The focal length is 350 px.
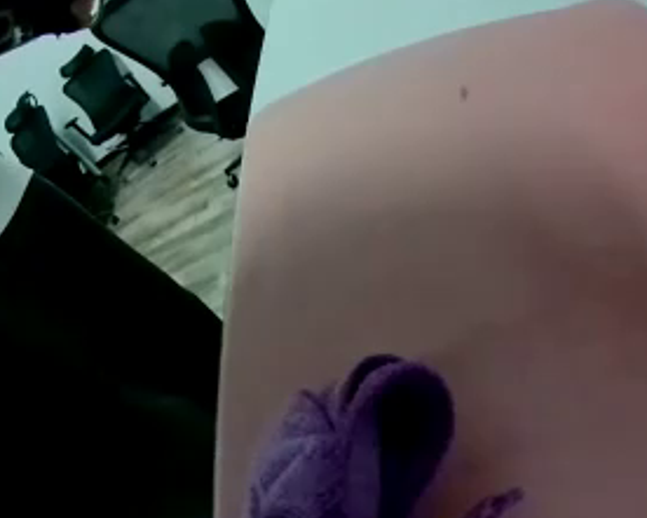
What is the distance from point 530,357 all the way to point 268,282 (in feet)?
0.465

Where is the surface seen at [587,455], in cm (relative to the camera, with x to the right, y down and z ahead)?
(9.1, 6.1, 8.9)

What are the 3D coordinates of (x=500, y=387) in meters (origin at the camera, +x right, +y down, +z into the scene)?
(0.067, 0.045, 0.117)

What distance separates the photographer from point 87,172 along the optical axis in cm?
297.7

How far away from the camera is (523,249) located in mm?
150

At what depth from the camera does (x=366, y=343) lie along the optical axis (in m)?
0.153

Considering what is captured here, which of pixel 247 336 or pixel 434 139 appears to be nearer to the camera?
pixel 247 336

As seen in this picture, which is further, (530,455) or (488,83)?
(488,83)

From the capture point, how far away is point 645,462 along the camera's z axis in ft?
0.257

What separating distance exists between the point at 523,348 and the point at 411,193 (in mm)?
108

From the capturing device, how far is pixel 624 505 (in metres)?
0.073

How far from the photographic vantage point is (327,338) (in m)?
0.164

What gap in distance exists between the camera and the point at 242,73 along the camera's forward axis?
4.242 feet

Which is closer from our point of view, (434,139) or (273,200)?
(434,139)

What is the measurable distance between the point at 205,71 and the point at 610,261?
57.02 inches

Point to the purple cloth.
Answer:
[362, 451]

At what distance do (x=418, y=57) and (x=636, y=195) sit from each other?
0.227 metres

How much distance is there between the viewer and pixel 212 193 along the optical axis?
6.331 ft
